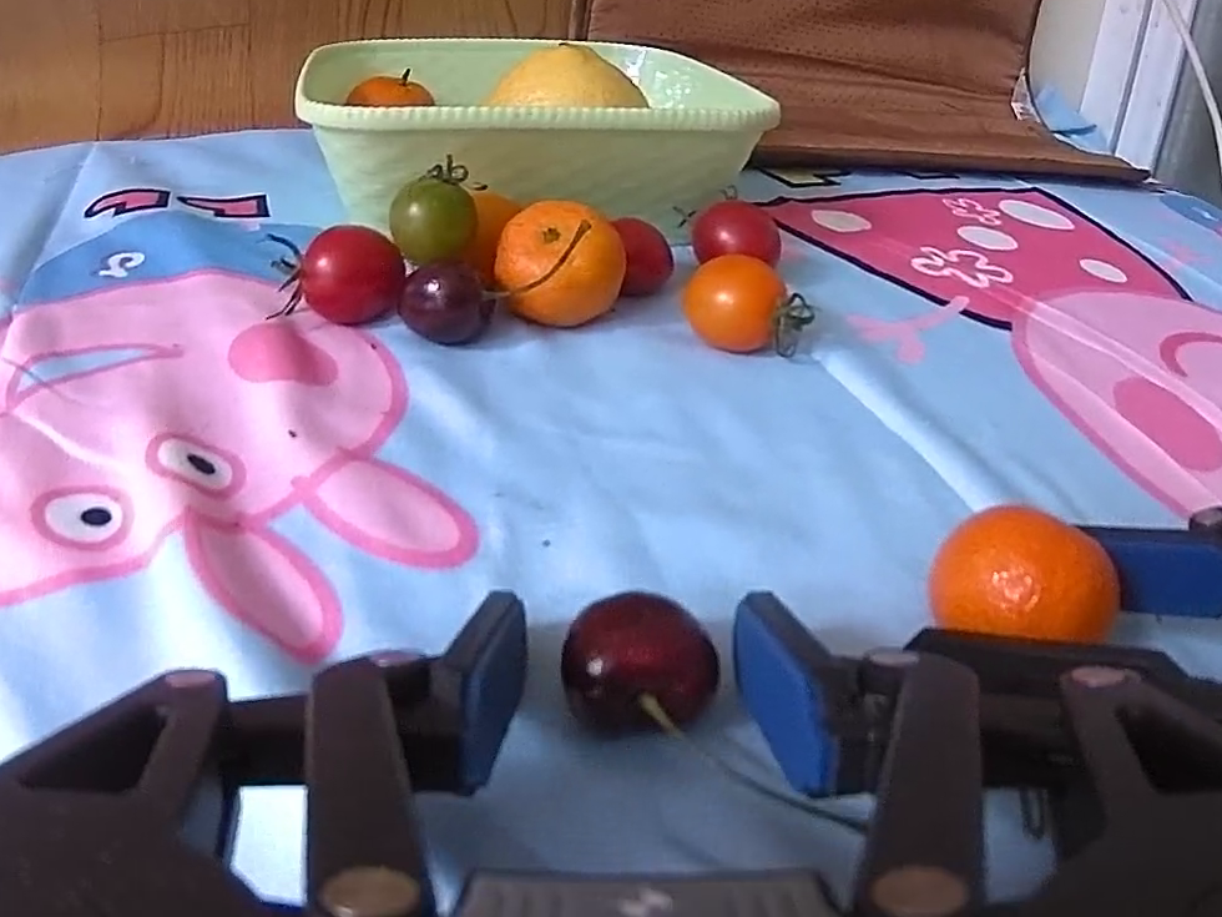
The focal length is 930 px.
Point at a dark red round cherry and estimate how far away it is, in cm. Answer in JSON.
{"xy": [631, 648], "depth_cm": 14.3}
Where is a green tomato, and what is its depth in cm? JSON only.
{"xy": [430, 220], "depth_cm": 25.2}
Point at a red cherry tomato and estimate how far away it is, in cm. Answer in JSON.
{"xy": [728, 226], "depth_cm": 29.9}
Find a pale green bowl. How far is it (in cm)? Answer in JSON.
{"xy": [652, 164], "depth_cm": 30.4}
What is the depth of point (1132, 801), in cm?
6.5
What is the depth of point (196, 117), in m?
0.452
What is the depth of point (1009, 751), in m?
0.091
